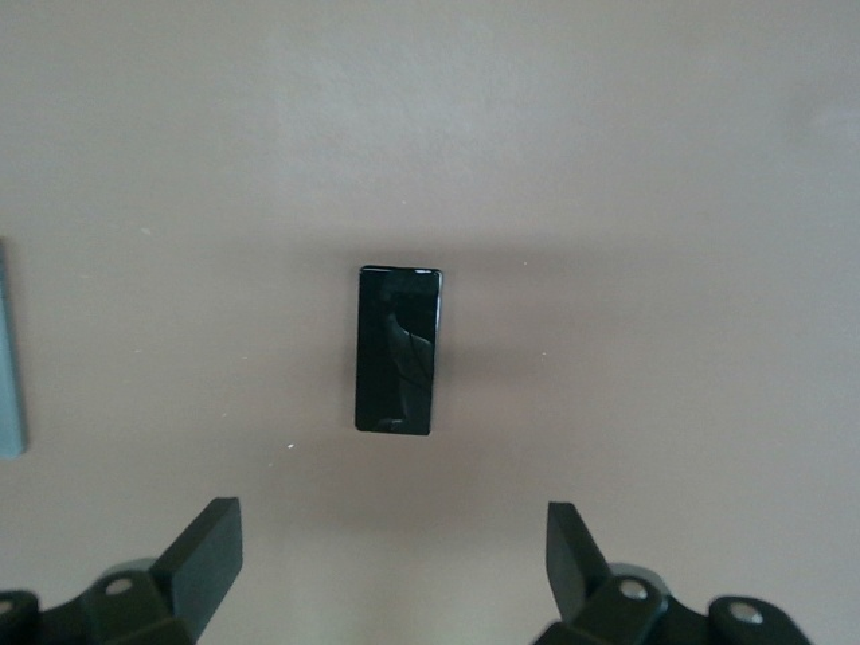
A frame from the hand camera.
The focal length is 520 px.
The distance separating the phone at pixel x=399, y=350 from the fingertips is 31 cm.
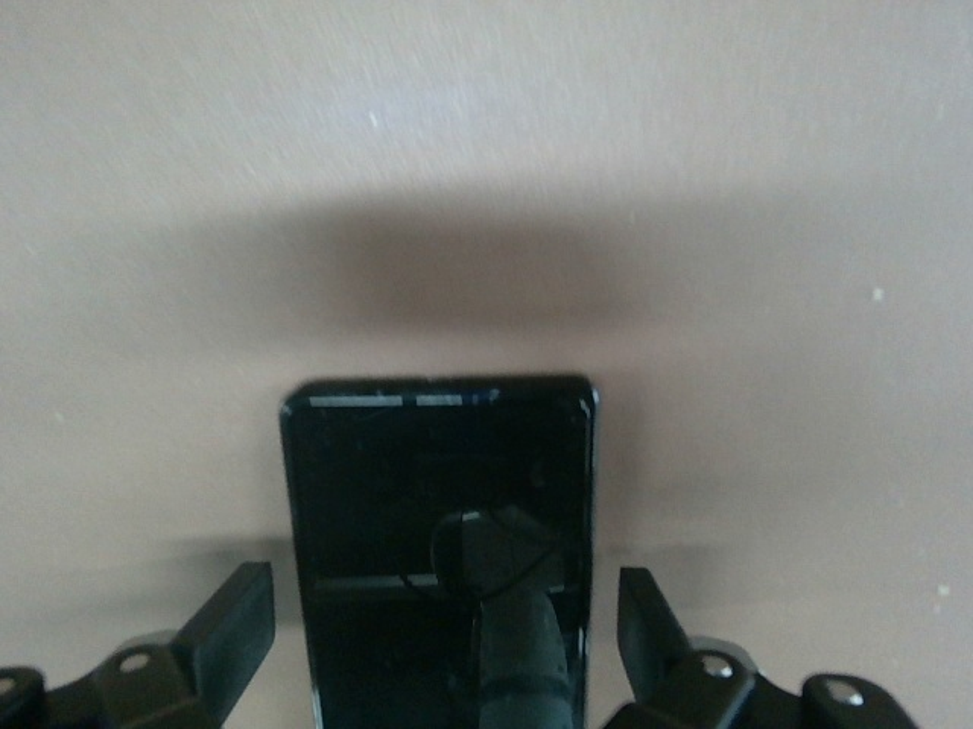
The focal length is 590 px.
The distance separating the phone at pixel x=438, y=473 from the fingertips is 4 cm.
